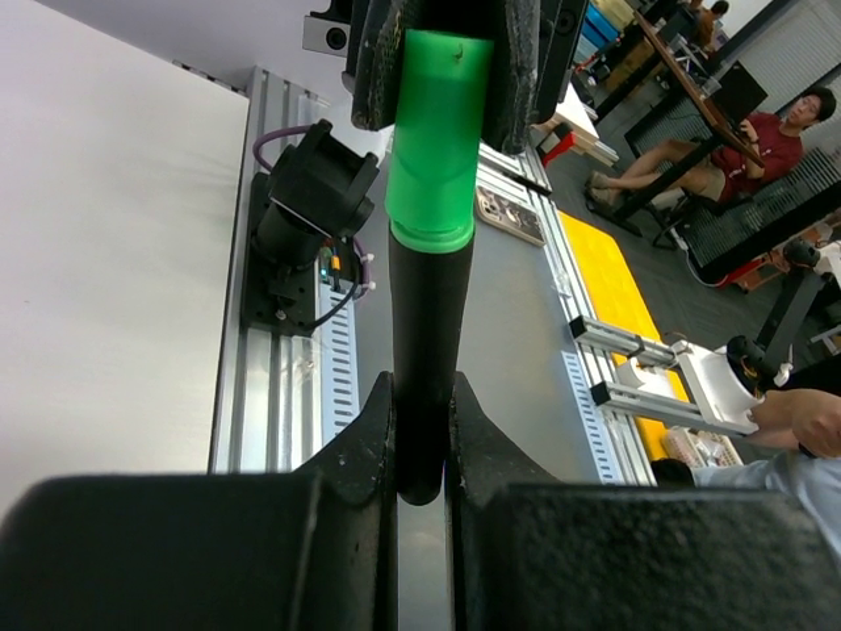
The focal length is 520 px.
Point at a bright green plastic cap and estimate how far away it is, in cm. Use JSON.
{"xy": [444, 66], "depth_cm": 7.5}
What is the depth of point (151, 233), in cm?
46.1
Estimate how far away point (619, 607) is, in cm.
2.9
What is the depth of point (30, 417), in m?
0.336
